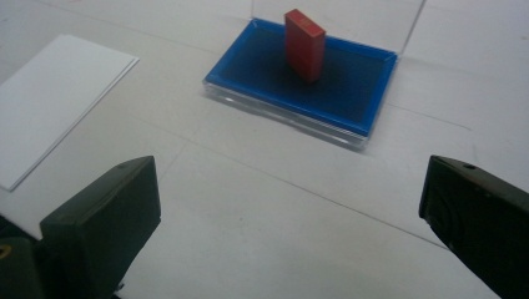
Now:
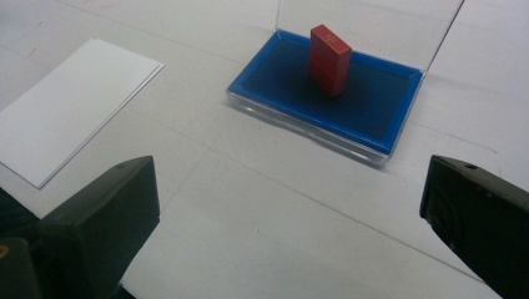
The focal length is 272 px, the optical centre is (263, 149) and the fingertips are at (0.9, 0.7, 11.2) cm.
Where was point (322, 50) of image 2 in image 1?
[296, 34]
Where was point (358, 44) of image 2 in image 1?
[334, 30]
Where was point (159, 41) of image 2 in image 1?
[132, 35]
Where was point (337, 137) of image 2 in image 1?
[316, 122]
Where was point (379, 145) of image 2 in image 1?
[358, 127]
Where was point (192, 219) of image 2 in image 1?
[173, 212]
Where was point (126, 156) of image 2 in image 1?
[102, 152]
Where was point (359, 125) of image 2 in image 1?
[338, 109]
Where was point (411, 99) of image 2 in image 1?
[387, 81]
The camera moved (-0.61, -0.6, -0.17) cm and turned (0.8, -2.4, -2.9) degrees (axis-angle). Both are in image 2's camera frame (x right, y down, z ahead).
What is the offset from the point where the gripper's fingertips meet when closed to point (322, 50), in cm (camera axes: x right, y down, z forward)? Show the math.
Same point in image 1: (296, 34)
Lens distortion: small
Without the rotation = (296, 34) rotated by (-0.8, 2.4, 2.9) degrees = (313, 40)
Parallax in y = 40 - 50 = -10 px
Pixels from centre = 40 - 149 = -109 px
Depth = (focal length · move down - pixels from centre · move ahead) / parallax = (272 · (-0.6) - (-109) · (-0.17)) / (-10) = (-163.2 - 18.53) / (-10) = -181.73 / (-10) = 18.2 cm
Right of the camera = (x - centre x) · depth / focal length = (322 - 263) · 18.2 / 272 = 3.9 cm
Down from the camera = (y - centre y) · depth / focal length = (50 - 149) · 18.2 / 272 = -6.6 cm
From the fingertips = (right, down, depth) - fingertips = (3.9, -6.6, 18.2) - (0.9, 0.7, 11.2) = (3.0, -7.3, 7.0) cm
Is that point where the fingertips would close? no
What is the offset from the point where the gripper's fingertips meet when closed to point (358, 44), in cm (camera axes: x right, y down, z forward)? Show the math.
Same point in image 1: (334, 30)
Lens distortion: small
Without the rotation = (334, 30) rotated by (-0.8, 2.4, 2.9) degrees = (352, 37)
Parallax in y = 37 - 44 = -7 px, too small to triangulate
Depth ≈ 25.9 cm
Right of the camera = (x - centre x) · depth / focal length = (358 - 263) · 25.9 / 272 = 9.0 cm
Down from the camera = (y - centre y) · depth / focal length = (44 - 149) · 25.9 / 272 = -10.0 cm
From the fingertips = (right, down, depth) - fingertips = (9.0, -10.0, 25.9) - (0.9, 0.7, 11.2) = (8.1, -10.7, 14.7) cm
Is that point where the fingertips would close? no
